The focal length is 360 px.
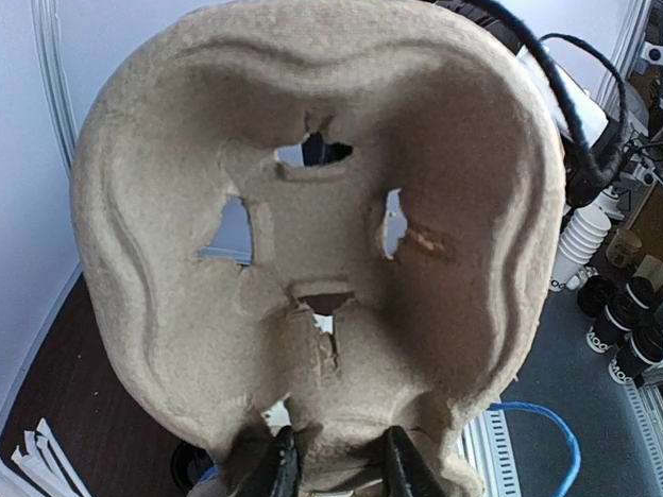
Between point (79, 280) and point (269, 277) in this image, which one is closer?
point (269, 277)

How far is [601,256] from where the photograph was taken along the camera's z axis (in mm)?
2191

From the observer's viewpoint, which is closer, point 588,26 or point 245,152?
point 245,152

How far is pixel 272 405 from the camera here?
0.282 ft

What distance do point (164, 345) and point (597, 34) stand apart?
72.2cm

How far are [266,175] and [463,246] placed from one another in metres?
0.054

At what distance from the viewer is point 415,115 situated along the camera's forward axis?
7.4 centimetres

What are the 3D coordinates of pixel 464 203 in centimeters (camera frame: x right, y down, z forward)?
(3.1, -1.1, 7.9)

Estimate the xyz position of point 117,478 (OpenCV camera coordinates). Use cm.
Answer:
(-30.2, 31.9, 36.8)

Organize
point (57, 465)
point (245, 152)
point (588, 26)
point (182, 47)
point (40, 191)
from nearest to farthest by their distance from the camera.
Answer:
point (182, 47)
point (245, 152)
point (57, 465)
point (588, 26)
point (40, 191)

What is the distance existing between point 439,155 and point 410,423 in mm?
74

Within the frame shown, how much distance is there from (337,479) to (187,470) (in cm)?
41.7

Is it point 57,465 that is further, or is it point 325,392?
point 57,465

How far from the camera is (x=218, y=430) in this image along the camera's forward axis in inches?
3.15

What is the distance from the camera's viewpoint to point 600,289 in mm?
659

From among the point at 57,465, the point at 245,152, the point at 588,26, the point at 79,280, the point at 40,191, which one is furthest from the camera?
the point at 79,280

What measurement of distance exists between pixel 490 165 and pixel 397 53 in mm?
32

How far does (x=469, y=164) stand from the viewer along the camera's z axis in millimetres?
75

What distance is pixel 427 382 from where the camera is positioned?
93mm

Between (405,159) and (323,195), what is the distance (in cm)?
2.4

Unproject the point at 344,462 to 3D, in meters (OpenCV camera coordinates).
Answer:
(0.003, 0.058, 0.086)

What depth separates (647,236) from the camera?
2125 mm

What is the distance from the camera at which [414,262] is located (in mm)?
99
